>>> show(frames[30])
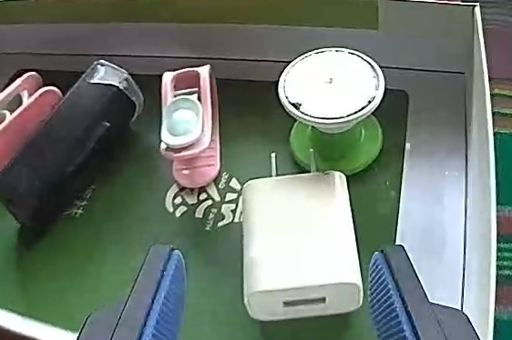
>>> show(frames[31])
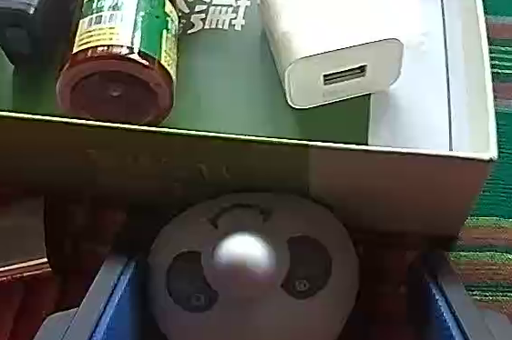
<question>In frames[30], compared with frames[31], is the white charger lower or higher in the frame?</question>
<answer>lower</answer>
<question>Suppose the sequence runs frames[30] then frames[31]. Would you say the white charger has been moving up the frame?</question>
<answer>yes</answer>
